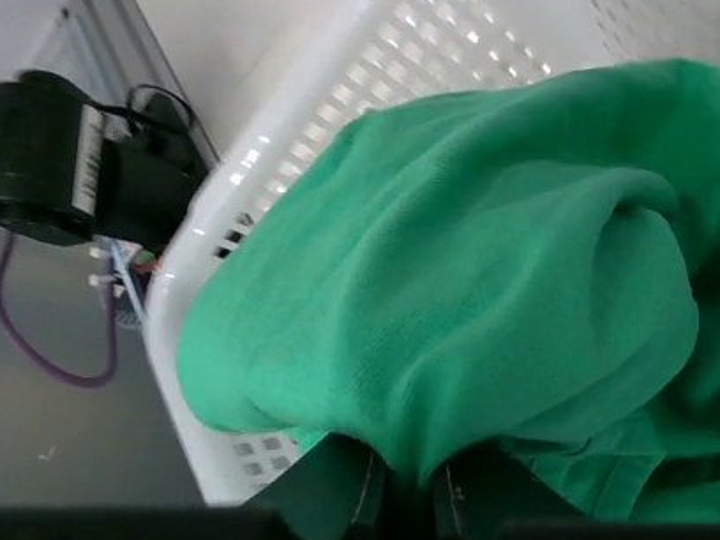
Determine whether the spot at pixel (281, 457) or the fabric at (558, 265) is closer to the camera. The fabric at (558, 265) is in front.
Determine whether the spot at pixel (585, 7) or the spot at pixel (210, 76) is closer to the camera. The spot at pixel (585, 7) is in front.
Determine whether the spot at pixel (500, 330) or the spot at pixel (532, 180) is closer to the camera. The spot at pixel (500, 330) is in front.
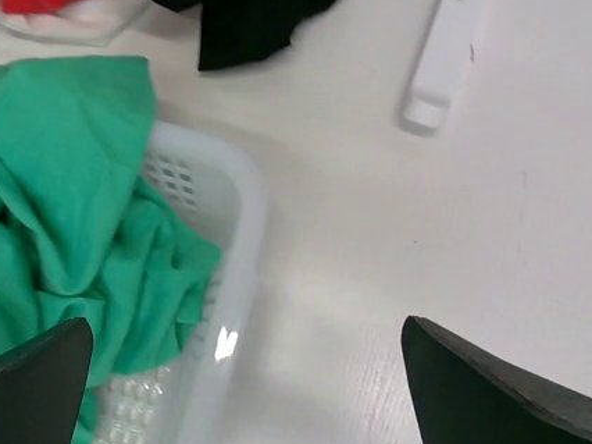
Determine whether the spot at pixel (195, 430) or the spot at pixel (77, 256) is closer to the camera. The spot at pixel (195, 430) is in front.
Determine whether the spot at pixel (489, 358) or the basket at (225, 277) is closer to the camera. The spot at pixel (489, 358) is in front.
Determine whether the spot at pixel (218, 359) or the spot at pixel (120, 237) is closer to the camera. The spot at pixel (218, 359) is in front.
